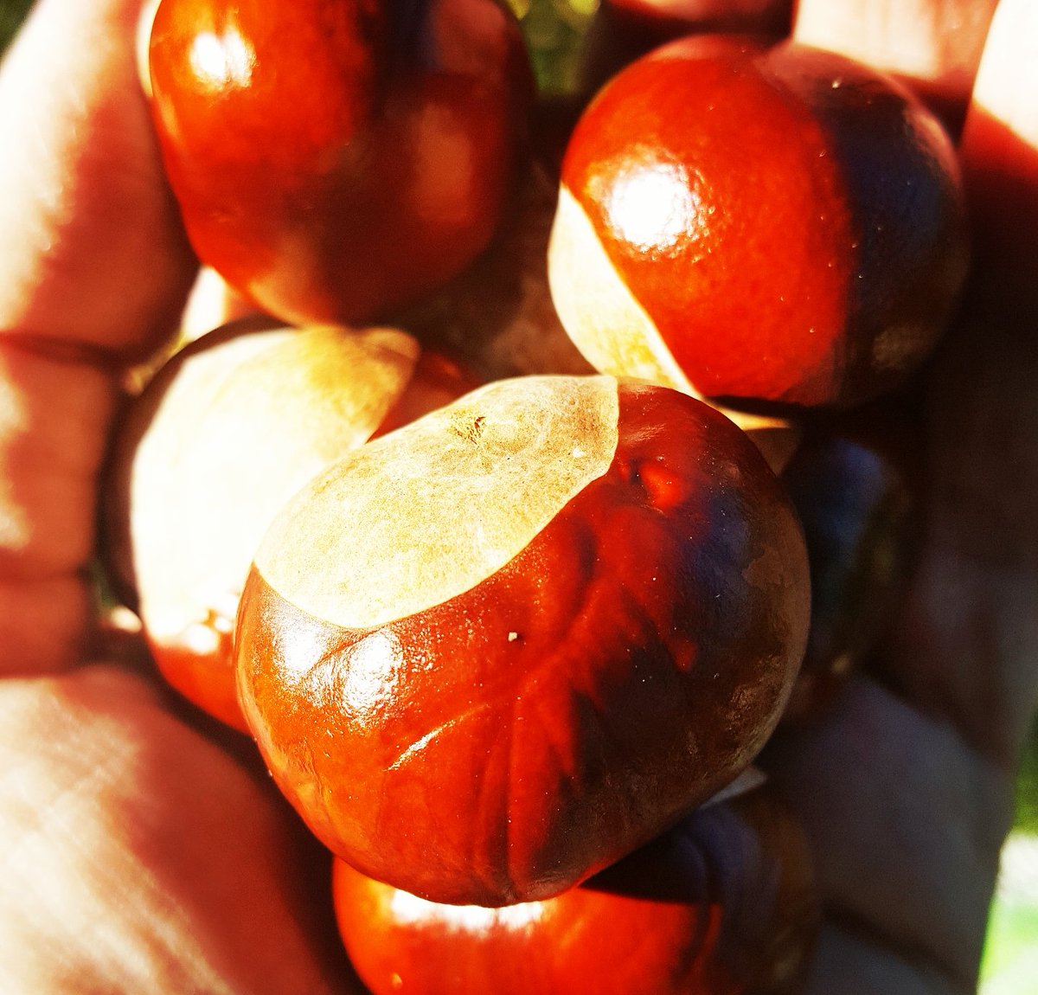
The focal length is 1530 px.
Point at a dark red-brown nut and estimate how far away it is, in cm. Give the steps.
Location: (523, 633)
Edge pixels: (274, 775), (780, 488)
Size in the image = sqrt((780 - 274)^2 + (775 - 488)^2) = 582 px
Actual size ≈ 3.3 cm
Distance = focal length * actual size / size in the image = 1530 * 3.3 / 582 = 8.7 cm
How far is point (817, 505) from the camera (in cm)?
11.3
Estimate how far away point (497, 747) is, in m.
0.08
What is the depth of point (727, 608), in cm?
8.6
